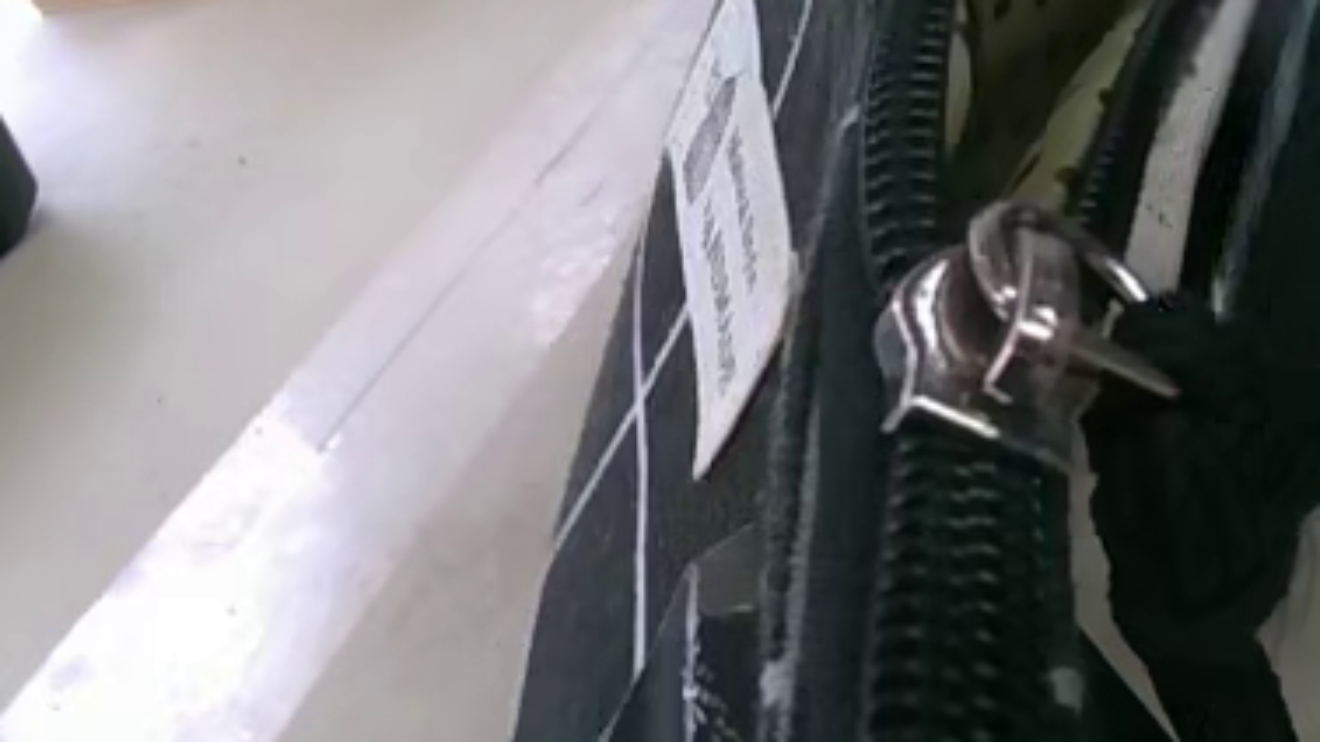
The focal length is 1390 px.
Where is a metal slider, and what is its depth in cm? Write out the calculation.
Position in the image: (996, 348)
Endpoints: (942, 253), (1073, 439)
Span in the image = sqrt((1073 - 942)^2 + (439 - 253)^2) = 228 px
Physical span ≈ 1.1 cm
Distance = focal length * physical span / span in the image = 1390 * 1.1 / 228 = 6.7 cm
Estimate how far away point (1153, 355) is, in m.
0.067
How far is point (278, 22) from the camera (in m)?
0.381
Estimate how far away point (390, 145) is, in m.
0.309
